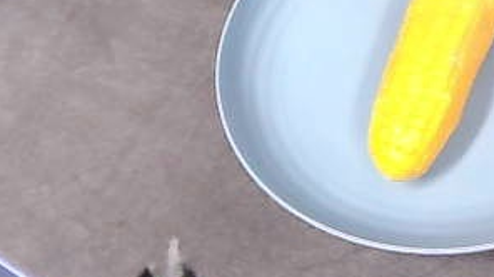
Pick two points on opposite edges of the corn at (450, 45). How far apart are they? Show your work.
Actual size ≈ 3.6 cm
Opposite edges: (401, 26), (482, 58)
Size in the image = √((482 − 401)² + (58 − 26)²) = 87 px
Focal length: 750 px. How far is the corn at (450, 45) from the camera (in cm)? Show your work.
Distance = focal length × actual size ÷ size in the image = 750 × 3.6 ÷ 87 = 31.0 cm
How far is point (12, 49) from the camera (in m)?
0.47
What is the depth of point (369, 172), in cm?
33.4
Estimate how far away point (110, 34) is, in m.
0.44
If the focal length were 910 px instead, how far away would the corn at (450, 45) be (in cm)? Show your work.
Distance = focal length × actual size ÷ size in the image = 910 × 3.6 ÷ 87 = 37.7 cm
